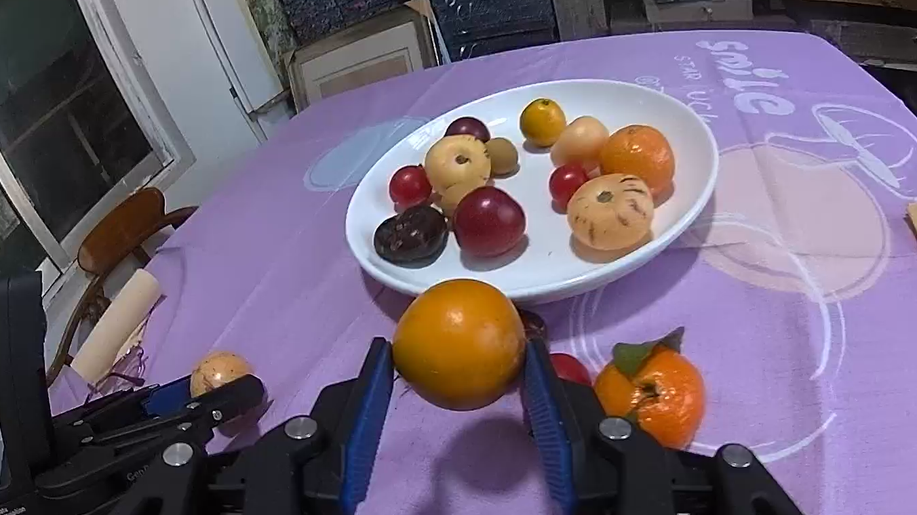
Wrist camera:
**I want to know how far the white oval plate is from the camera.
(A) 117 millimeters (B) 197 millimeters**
(B)

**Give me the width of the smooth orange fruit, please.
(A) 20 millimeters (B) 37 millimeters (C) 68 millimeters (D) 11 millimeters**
(B)

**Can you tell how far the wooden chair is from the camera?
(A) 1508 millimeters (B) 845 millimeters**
(B)

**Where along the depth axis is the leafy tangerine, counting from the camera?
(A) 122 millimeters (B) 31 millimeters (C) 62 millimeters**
(A)

